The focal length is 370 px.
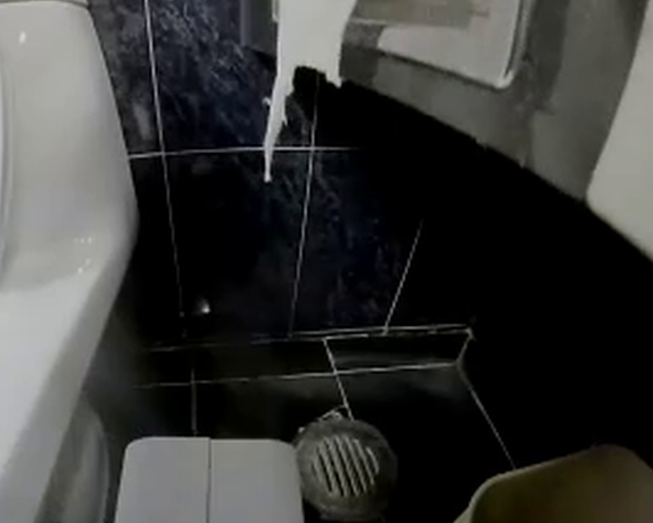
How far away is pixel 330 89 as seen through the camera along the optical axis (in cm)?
56.8

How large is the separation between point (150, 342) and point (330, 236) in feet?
1.436

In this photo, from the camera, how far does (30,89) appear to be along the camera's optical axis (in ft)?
0.831

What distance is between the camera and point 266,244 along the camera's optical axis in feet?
2.238

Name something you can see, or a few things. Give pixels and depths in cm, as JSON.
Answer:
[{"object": "round floor drain", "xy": [344, 457], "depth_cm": 60.9}]

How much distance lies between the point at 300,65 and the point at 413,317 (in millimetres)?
799

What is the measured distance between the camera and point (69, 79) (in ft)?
1.059

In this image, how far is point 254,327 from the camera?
0.784 metres

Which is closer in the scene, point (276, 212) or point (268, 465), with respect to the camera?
point (268, 465)

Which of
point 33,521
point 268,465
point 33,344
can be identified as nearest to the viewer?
point 268,465

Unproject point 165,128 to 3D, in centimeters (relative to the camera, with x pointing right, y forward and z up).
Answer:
(-22.6, 52.2, 20.8)

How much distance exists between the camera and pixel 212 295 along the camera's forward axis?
2.317ft

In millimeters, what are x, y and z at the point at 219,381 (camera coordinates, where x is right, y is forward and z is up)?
(-211, 701, -241)

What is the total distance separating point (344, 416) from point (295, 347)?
0.651 feet

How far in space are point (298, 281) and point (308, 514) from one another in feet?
1.427

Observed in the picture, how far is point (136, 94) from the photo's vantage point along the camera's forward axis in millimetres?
482

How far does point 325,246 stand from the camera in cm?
72.0

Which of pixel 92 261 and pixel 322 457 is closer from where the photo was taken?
pixel 92 261
